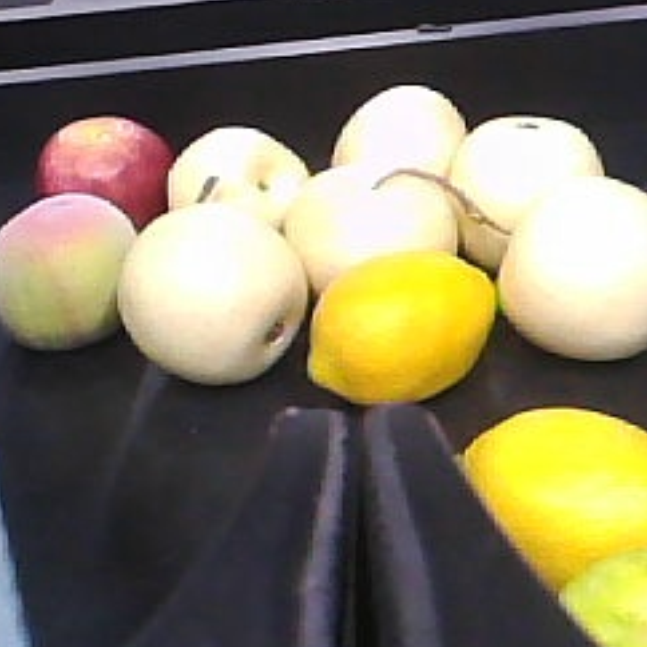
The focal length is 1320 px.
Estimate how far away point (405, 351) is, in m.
0.559
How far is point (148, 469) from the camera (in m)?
0.570
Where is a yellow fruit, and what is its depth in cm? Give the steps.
Position in the image: (399, 324)
Endpoints: (311, 328), (490, 328)
Size in pixels = 490 − 311 = 179 px
True size ≈ 7.9 cm
Depth = focal length × true size / size in pixels = 1320 × 7.9 / 179 = 58.3 cm
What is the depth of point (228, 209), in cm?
61.5
